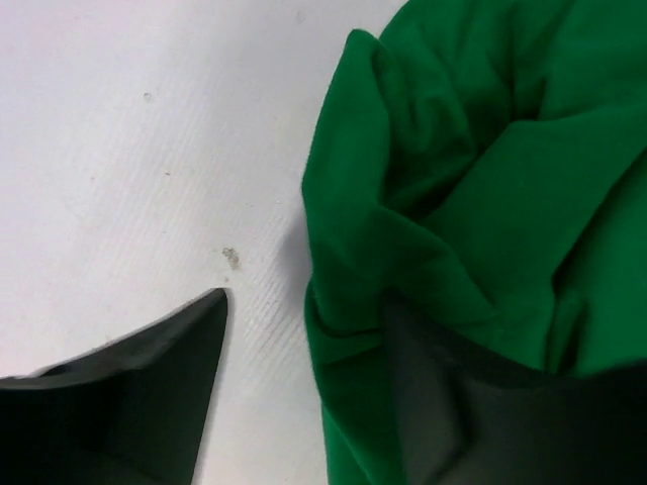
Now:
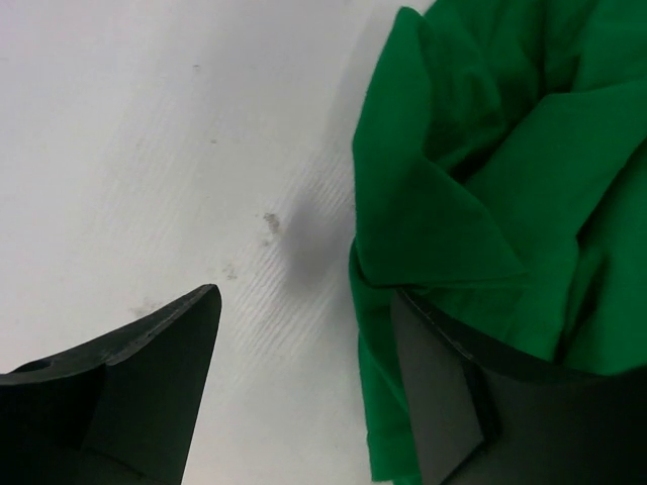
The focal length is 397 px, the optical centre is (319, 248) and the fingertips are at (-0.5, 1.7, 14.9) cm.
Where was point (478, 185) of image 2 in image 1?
[439, 223]
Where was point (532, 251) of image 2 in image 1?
[503, 293]
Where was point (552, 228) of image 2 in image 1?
[522, 274]
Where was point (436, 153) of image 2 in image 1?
[398, 186]
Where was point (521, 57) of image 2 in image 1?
[490, 74]
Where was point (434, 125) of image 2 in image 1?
[392, 157]
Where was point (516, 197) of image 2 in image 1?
[478, 239]
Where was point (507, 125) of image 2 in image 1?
[477, 151]
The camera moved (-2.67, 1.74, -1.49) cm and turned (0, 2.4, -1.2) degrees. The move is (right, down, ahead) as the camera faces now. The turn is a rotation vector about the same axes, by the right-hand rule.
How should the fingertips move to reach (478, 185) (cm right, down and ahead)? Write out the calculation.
In image 1: (439, 223)
Lens distortion: small
Without the rotation = (439, 223) rotated by (0, -2.4, 1.2) degrees = (422, 226)
Disparity in x = 422 - 478 = -56 px
Pixels from centre = 422 - 319 = 103 px
Depth = (focal length × move right - pixels from centre × move ahead) / disparity = (397 × (-2.67) - 103 × (-1.49)) / (-56) = (-1059.99 - (-153.47)) / (-56) = -906.52 / (-56) = 16.2 cm
Right of the camera = (x - centre x) × depth / focal length = (478 - 319) × 16.2 / 397 = 6.5 cm
Down from the camera = (y - centre y) × depth / focal length = (185 - 248) × 16.2 / 397 = -2.6 cm
Offset = (right, down, depth) - fingertips = (6.5, -2.6, 16.2) - (-0.5, 1.7, 14.9) = (7.0, -4.3, 1.3) cm
Between the fingers? no
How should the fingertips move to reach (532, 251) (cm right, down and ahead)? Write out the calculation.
In image 1: (503, 293)
Lens distortion: small
Without the rotation = (503, 293) rotated by (0, -2.4, 1.2) degrees = (482, 296)
Disparity in x = 482 - 532 = -50 px
Pixels from centre = 482 - 319 = 163 px
Depth = (focal length × move right - pixels from centre × move ahead) / disparity = (397 × (-2.67) - 163 × (-1.49)) / (-50) = (-1059.99 - (-242.87)) / (-50) = -817.12 / (-50) = 16.3 cm
Right of the camera = (x - centre x) × depth / focal length = (532 - 319) × 16.3 / 397 = 8.7 cm
Down from the camera = (y - centre y) × depth / focal length = (251 - 248) × 16.3 / 397 = 0.1 cm
Offset = (right, down, depth) - fingertips = (8.7, 0.1, 16.3) - (-0.5, 1.7, 14.9) = (9.2, -1.6, 1.4) cm
Between the fingers? no
